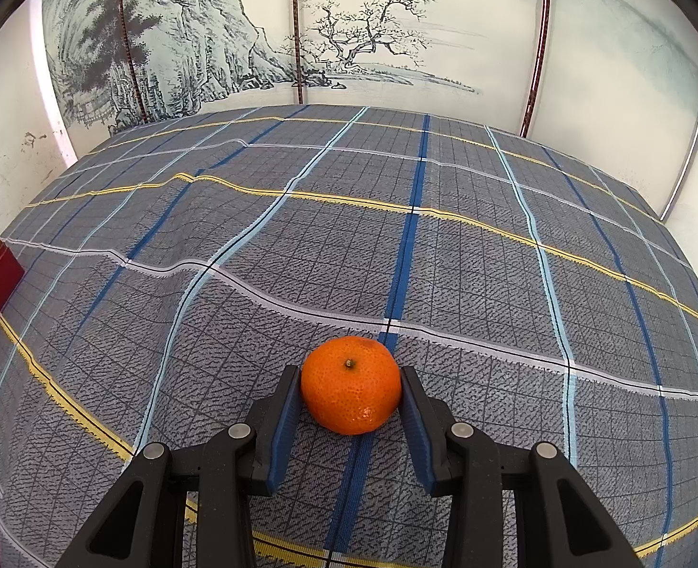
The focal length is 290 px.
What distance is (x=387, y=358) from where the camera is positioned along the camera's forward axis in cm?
10.7

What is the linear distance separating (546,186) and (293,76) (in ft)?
1.842

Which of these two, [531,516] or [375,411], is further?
[375,411]

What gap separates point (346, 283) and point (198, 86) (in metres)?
0.739

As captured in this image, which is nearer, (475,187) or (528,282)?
(528,282)

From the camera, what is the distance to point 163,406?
4.29 inches

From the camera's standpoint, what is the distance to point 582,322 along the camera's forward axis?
0.146 meters

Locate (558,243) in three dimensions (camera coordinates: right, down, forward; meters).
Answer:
(0.175, -0.036, 0.199)

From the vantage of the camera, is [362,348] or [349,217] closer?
[362,348]

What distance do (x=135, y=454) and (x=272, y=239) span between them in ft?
0.508

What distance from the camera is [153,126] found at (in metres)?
0.508

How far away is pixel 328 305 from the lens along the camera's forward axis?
0.507 feet

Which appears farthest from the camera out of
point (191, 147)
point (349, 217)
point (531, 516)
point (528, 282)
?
point (191, 147)

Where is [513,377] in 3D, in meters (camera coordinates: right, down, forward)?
(0.082, 0.045, 0.124)

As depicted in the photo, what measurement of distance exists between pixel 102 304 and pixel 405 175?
0.273 m

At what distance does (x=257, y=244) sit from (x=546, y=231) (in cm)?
23.4

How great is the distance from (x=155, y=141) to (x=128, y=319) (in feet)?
1.455

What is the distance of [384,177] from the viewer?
9.98 inches

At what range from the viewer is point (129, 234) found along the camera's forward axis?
0.203 m

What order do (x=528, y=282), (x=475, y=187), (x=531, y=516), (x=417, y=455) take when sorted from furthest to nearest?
1. (x=475, y=187)
2. (x=528, y=282)
3. (x=417, y=455)
4. (x=531, y=516)

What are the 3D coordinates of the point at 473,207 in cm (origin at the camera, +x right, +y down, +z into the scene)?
(10.4, -6.5, 22.4)

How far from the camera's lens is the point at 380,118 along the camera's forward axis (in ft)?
1.300

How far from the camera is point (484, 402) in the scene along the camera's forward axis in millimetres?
116
